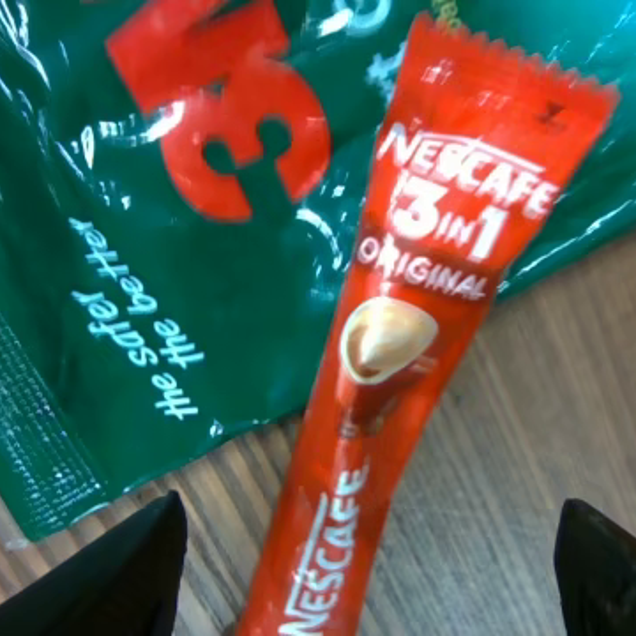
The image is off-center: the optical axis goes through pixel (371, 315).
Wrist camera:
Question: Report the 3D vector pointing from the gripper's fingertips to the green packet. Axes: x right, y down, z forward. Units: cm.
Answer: (-4.8, -6.2, 0.4)

